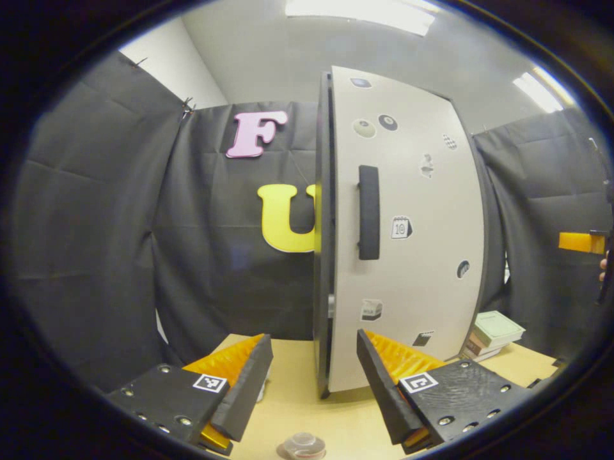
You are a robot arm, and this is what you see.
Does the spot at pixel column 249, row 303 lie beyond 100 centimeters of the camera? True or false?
False.

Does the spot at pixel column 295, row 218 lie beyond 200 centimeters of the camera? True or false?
False.

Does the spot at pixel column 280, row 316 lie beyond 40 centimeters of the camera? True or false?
True.

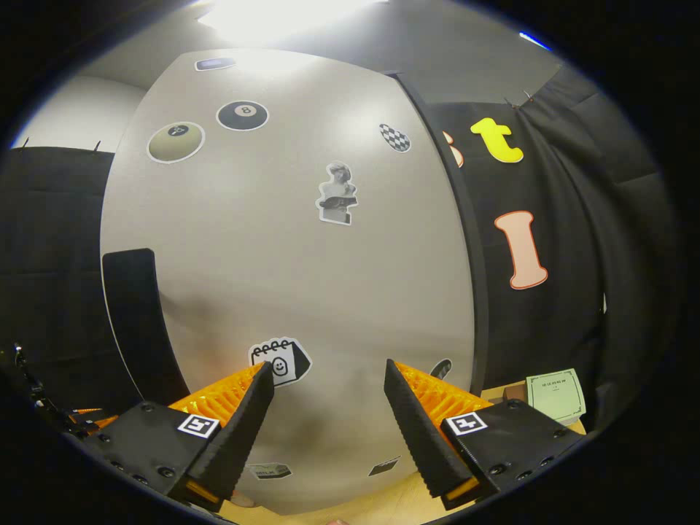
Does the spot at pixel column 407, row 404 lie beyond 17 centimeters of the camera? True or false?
False.

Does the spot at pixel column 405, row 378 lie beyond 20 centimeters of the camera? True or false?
False.

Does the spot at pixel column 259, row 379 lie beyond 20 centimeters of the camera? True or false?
False.

